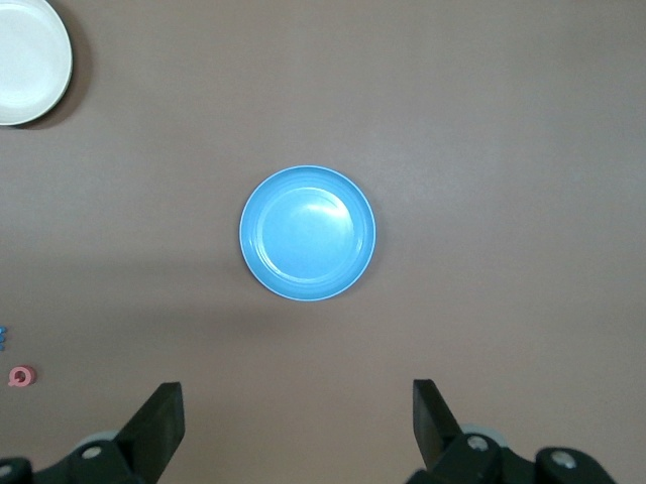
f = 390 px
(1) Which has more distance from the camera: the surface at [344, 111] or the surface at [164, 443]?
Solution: the surface at [344, 111]
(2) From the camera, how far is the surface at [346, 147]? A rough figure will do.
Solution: 583 millimetres
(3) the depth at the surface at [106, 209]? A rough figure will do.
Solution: 587 millimetres
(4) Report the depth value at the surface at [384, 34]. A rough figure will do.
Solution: 571 millimetres
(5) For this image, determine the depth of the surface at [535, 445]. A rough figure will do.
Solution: 620 millimetres
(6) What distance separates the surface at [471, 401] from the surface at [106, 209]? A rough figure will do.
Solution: 640 millimetres
